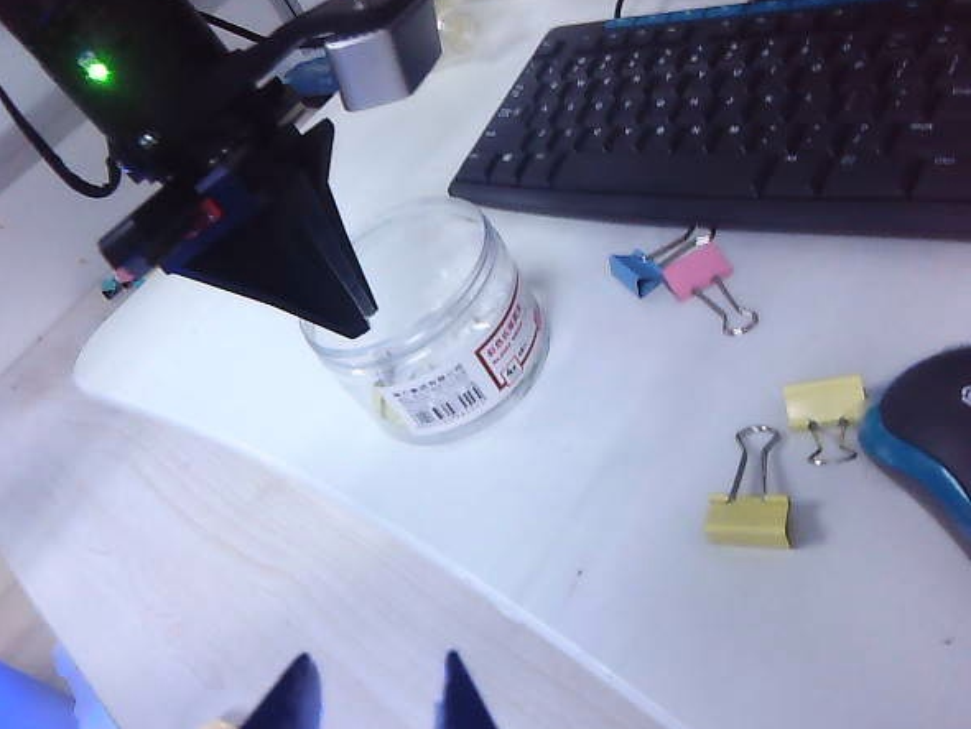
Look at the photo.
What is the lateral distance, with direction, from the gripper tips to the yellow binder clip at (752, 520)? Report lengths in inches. 4.1 to the right
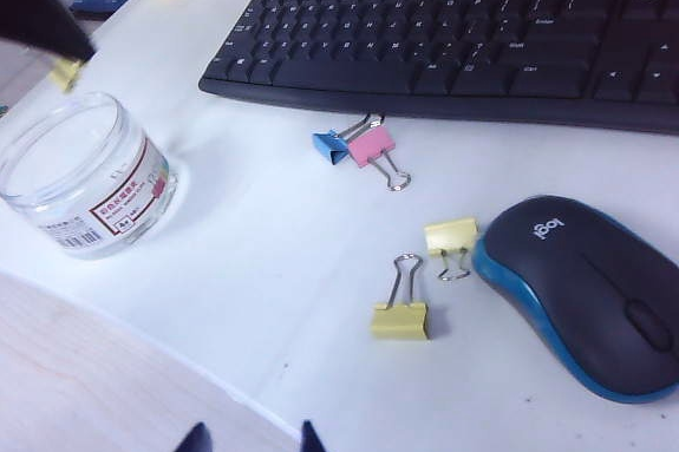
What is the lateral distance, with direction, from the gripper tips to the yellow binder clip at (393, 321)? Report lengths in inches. 1.8 to the right
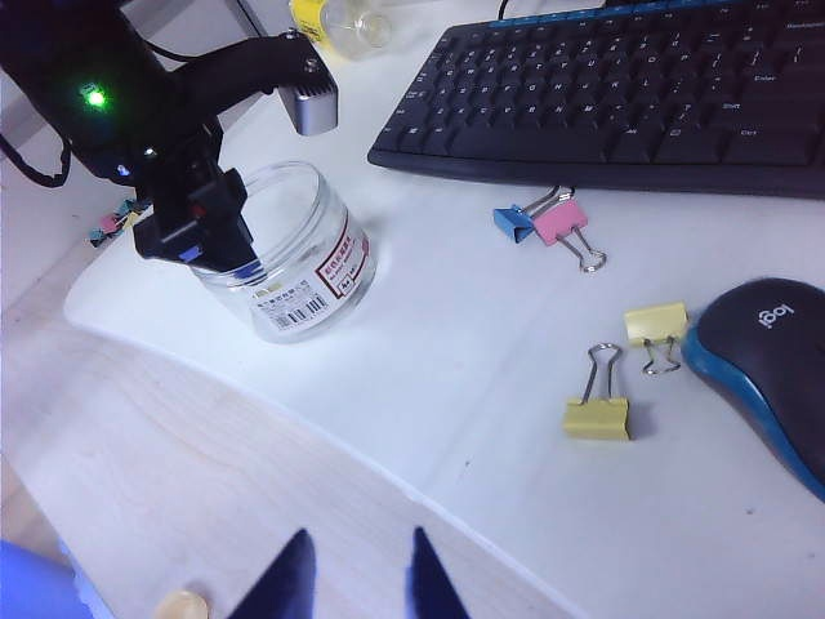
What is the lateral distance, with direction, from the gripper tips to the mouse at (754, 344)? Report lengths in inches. 4.9 to the right
